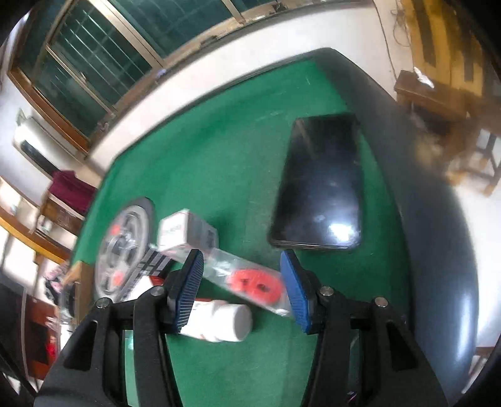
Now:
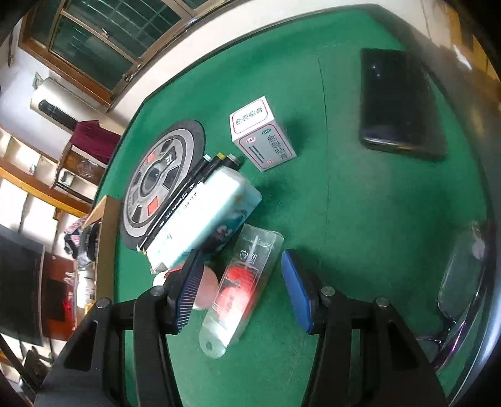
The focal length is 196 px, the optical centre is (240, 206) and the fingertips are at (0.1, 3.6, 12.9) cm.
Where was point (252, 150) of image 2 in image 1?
[176, 257]
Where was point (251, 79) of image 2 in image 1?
[197, 159]
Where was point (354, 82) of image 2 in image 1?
[280, 166]
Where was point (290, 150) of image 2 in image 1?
[210, 251]
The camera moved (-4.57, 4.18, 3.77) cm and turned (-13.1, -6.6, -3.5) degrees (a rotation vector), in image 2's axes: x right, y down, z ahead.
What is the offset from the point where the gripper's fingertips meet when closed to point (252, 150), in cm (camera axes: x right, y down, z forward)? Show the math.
In image 1: (176, 257)
Lens distortion: too large to triangulate
Estimated depth ≈ 13.7 cm
Right of the camera = (x − centre x) × depth ÷ focal length = (252 − 240) × 13.7 ÷ 196 = 0.8 cm
Down from the camera = (y − centre y) × depth ÷ focal length = (150 − 206) × 13.7 ÷ 196 = -3.9 cm
From the fingertips = (right, down, depth) − fingertips = (0.8, -3.9, 13.7) − (0.1, 3.6, 12.9) = (0.7, -7.5, 0.8) cm
Is that point where the fingertips would close? no
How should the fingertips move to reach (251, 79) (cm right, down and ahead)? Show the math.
In image 1: (197, 159)
Lens distortion: too large to triangulate
Estimated depth ≈ 23.6 cm
Right of the camera ≈ 1.6 cm
Down from the camera ≈ -18.3 cm
From the fingertips = (right, down, depth) − fingertips = (1.6, -18.3, 23.6) − (0.1, 3.6, 12.9) = (1.5, -21.9, 10.7) cm
Is that point where the fingertips would close? no
